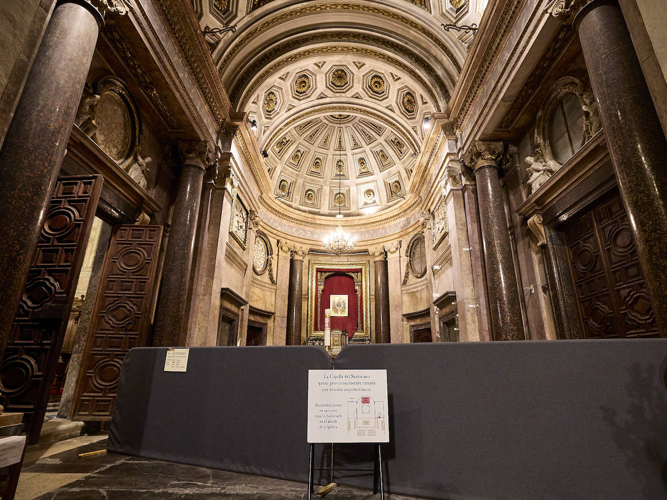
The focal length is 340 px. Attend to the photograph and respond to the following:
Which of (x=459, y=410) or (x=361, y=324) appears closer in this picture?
(x=459, y=410)

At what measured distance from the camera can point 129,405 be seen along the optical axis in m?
3.10

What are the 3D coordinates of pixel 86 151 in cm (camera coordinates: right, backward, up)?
(-334, -475, 133)

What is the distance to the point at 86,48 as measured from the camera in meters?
3.56

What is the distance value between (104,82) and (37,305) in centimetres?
334

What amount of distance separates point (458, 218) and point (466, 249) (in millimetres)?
731

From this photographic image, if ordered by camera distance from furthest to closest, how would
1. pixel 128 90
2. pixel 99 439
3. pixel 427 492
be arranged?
1. pixel 128 90
2. pixel 99 439
3. pixel 427 492

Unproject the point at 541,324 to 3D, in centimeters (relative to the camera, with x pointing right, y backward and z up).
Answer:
(346, -548, -123)

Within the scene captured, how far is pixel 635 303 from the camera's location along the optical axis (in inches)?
159

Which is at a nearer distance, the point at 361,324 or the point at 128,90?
the point at 128,90

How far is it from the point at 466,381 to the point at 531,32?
520 centimetres

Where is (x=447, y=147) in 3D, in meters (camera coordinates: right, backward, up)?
(2.75, -8.06, 2.45)

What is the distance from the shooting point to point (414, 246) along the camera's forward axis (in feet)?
40.7

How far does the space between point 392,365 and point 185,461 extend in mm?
1863

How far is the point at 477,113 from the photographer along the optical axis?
21.9ft

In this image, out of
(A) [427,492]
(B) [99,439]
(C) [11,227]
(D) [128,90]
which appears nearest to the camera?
(A) [427,492]

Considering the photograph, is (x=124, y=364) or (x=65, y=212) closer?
(x=124, y=364)

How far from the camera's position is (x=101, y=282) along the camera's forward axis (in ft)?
17.9

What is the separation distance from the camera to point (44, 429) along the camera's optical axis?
3.96m

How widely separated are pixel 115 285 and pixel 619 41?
715 centimetres

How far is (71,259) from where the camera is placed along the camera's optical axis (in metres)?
4.11

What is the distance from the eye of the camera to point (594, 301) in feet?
15.6

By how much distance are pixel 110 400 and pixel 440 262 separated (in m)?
7.93
